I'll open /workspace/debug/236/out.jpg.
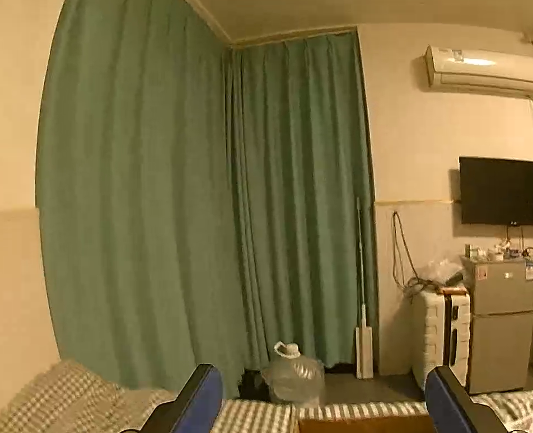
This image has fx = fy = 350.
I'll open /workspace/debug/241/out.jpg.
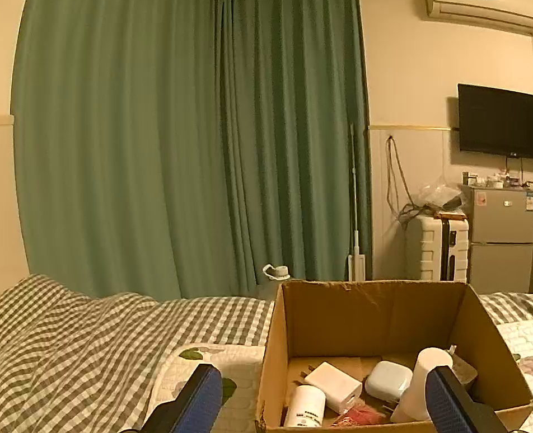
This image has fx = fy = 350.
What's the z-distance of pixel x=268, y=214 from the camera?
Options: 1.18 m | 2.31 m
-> 2.31 m
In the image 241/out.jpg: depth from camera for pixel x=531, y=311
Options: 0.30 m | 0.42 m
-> 0.42 m
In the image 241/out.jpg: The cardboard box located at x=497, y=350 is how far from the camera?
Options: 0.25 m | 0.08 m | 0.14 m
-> 0.25 m
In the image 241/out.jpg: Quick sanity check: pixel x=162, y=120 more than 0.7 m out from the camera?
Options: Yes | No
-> Yes
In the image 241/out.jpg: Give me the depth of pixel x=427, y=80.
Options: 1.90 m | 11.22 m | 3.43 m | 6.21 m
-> 1.90 m
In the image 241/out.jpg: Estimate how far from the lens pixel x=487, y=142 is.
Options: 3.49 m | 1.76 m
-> 1.76 m
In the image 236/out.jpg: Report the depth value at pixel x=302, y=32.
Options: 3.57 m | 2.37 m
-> 2.37 m
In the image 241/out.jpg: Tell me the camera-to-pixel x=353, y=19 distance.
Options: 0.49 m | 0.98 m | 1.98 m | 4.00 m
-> 1.98 m
